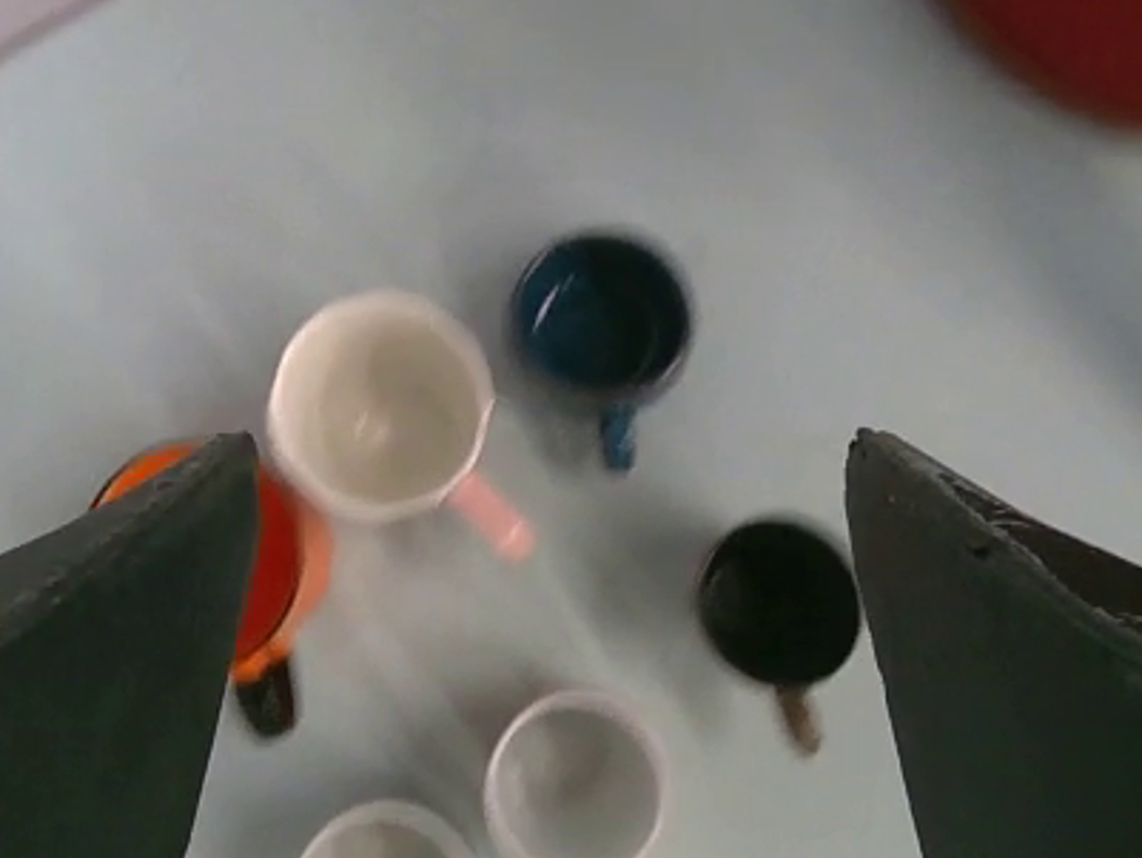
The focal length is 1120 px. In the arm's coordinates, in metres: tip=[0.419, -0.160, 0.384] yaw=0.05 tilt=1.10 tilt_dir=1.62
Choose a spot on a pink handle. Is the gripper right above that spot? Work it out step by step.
Pink handle: at (488, 511)
Spot straight below the gripper: (565, 543)
Gap right in the picture ~ -0.029 m
Gap up in the picture ~ 0.009 m
Picture right, in the arm's axes = (cos(yaw), sin(yaw)) = (cos(0.05), sin(0.05)) = (0.999, 0.050)
Picture up, in the arm's axes = (-sin(yaw), cos(yaw)) = (-0.050, 0.999)
Move = gap right * picture right + gap up * picture up = -0.029 * (0.999, 0.050) + 0.009 * (-0.050, 0.999) = (-0.029, 0.008) m
New position = tip + move = (0.419, -0.160) + (-0.029, 0.008) = (0.390, -0.152) m
Length of the move = sqrt((-0.029)**2 + 0.008**2) = 0.030 m
Lined up (within 0.02 m)? 0.030 >= 0.02, so no
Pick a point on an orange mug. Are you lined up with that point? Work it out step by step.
Orange mug: at (291, 562)
Spot straight below the gripper: (565, 543)
Gap right in the picture ~ -0.108 m
Gap up in the picture ~ -0.009 m
Picture right, in the arm's axes = (cos(yaw), sin(yaw)) = (cos(0.05), sin(0.05)) = (0.999, 0.050)
Picture up, in the arm's axes = (-sin(yaw), cos(yaw)) = (-0.050, 0.999)
Move = gap right * picture right + gap up * picture up = -0.108 * (0.999, 0.050) + (-0.009) * (-0.050, 0.999) = (-0.107, -0.014) m
New position = tip + move = (0.419, -0.160) + (-0.107, -0.014) = (0.312, -0.174) m
Length of the move = sqrt((-0.107)**2 + (-0.014)**2) = 0.108 m
Lined up (within 0.02 m)? 0.108 >= 0.02, so no
